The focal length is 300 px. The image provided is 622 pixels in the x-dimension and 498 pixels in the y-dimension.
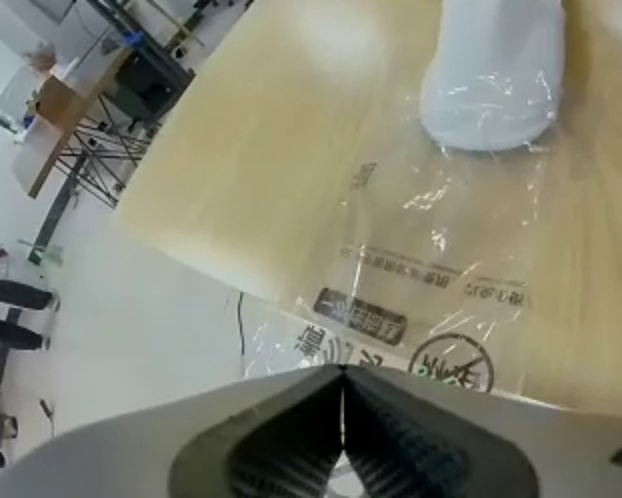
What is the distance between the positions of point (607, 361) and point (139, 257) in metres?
2.022

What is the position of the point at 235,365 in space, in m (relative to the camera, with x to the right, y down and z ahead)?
(-0.316, 0.481, 1.215)

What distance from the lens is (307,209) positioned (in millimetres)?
239

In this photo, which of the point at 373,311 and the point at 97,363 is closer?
the point at 373,311

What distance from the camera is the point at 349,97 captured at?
0.854ft

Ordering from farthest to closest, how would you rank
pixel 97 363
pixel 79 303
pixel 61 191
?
pixel 61 191 > pixel 79 303 > pixel 97 363

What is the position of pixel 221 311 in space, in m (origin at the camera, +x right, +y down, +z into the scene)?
(-0.399, 0.277, 1.323)

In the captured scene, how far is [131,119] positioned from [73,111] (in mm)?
1824

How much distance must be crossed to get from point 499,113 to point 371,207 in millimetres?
113

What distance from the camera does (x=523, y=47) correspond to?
171 millimetres

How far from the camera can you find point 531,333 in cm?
14.1

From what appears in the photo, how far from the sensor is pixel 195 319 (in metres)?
1.384

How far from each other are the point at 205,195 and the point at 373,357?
230mm

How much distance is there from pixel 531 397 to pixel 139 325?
182.2cm

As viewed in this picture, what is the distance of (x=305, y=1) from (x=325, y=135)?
30.7 centimetres

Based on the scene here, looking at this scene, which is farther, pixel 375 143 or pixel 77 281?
pixel 77 281

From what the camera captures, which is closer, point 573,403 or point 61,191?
point 573,403

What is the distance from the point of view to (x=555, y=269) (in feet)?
0.471

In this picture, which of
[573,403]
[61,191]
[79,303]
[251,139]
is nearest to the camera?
[573,403]

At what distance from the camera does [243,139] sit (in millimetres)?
311

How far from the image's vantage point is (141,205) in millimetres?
366

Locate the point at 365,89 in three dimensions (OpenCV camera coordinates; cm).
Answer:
(4.9, -14.9, 25.5)

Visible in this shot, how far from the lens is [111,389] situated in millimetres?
1528
